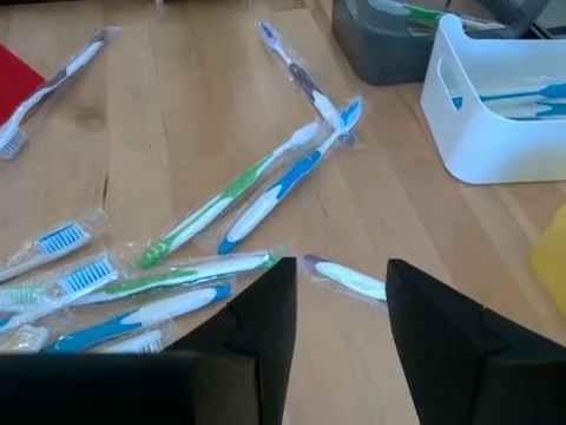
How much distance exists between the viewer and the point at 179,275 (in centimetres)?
26.5

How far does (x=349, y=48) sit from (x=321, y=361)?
31.5 cm

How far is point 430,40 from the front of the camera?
0.36 metres

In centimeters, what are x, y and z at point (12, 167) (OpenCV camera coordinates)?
(-21.8, -3.7, 32.3)

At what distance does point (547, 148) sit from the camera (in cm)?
28.1

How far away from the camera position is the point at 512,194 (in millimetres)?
320

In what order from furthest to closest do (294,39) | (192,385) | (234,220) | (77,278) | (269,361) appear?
1. (294,39)
2. (234,220)
3. (77,278)
4. (269,361)
5. (192,385)

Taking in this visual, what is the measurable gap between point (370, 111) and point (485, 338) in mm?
337

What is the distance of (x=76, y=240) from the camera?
10.92 inches

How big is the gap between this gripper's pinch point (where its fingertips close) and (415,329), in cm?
2.9

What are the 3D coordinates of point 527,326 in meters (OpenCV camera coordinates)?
(0.173, 0.080, 0.257)

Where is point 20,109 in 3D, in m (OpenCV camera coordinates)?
(-0.222, -0.088, 0.339)

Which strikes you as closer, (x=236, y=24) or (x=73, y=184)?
(x=73, y=184)

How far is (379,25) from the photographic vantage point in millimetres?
350

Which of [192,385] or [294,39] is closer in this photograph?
[192,385]

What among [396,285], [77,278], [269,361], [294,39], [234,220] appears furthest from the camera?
[294,39]

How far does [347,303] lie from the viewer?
0.26 m

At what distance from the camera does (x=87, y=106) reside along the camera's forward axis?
363 mm

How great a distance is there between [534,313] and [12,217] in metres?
0.39

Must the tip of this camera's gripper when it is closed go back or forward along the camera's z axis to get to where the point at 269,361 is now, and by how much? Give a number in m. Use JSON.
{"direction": "back", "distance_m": 0.042}

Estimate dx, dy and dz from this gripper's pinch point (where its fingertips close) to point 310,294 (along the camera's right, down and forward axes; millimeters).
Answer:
(2, 39, 160)

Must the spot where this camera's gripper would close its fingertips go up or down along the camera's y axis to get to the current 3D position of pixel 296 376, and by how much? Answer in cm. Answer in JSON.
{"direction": "down", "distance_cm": 8.4}

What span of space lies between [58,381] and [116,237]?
0.27m

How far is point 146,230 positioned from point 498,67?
1.165 feet

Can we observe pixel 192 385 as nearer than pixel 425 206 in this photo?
Yes

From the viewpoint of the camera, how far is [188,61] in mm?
404

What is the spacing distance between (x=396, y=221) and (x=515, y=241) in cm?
9.7
